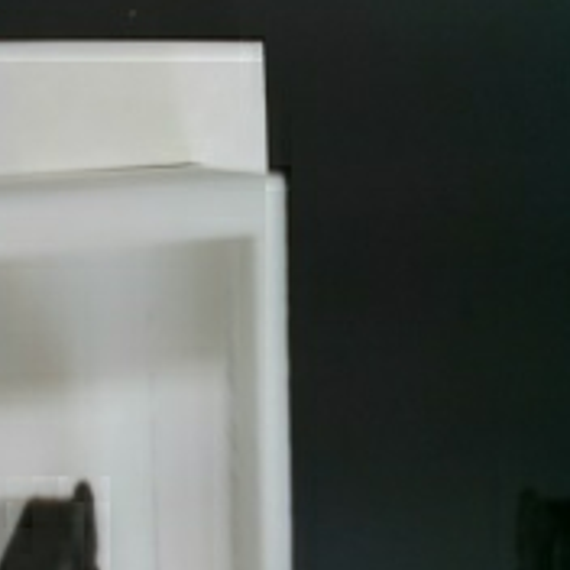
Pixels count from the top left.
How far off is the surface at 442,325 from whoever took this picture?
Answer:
approximately 0.217 metres
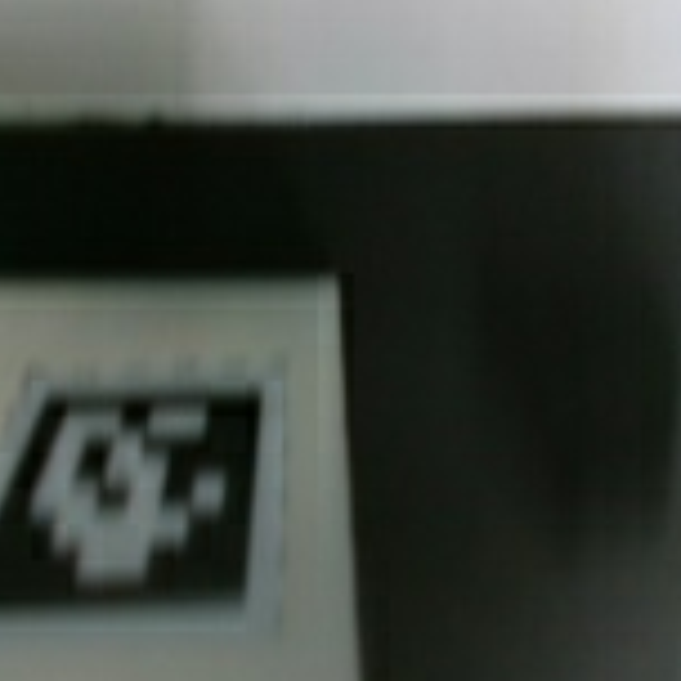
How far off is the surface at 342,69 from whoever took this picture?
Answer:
approximately 0.080 metres
